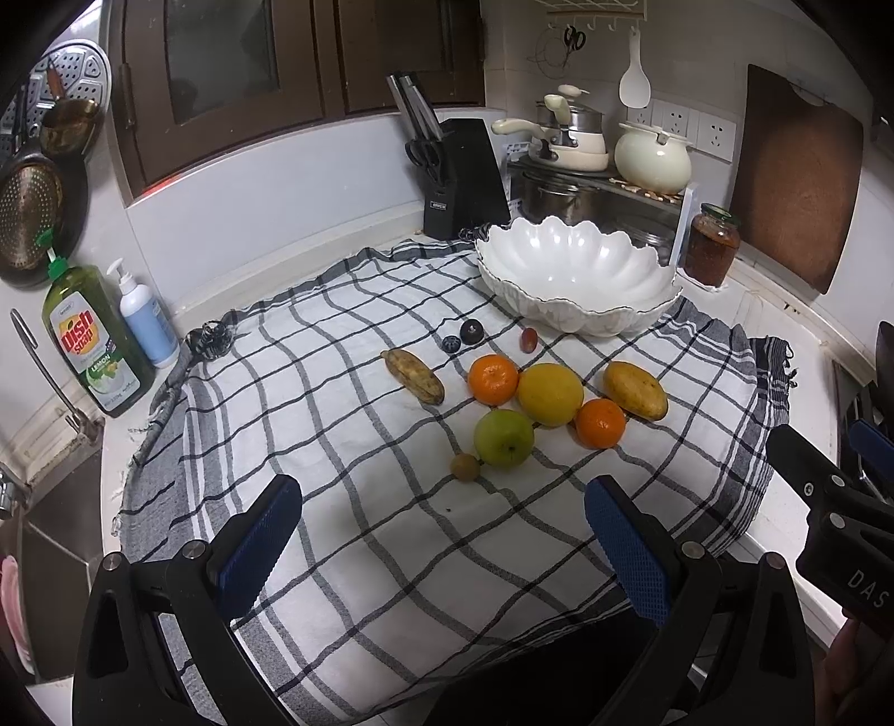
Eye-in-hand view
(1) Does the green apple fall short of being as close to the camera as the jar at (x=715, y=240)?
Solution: no
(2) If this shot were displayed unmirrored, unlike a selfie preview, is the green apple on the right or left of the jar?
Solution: left
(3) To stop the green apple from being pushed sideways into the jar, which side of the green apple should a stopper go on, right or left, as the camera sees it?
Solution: right
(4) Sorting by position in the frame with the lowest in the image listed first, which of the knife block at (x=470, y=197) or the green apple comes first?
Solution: the green apple
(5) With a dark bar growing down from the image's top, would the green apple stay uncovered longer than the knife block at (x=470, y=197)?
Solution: yes
